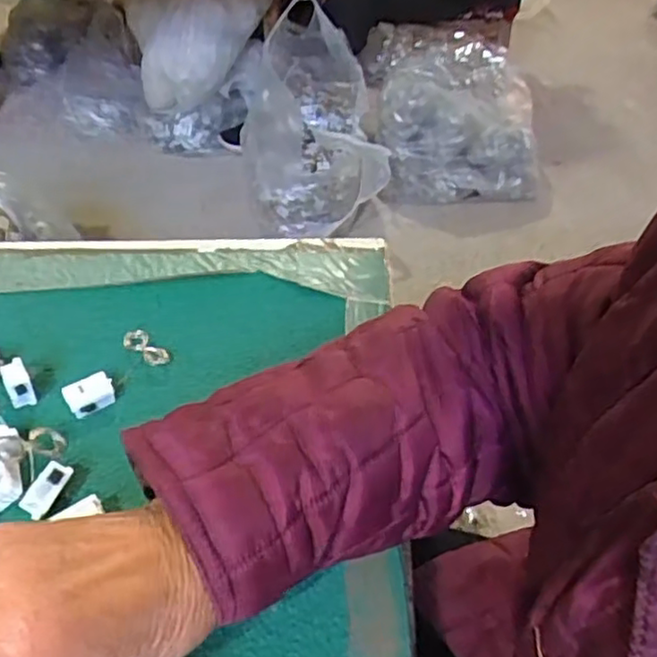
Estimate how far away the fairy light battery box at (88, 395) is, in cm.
41.4
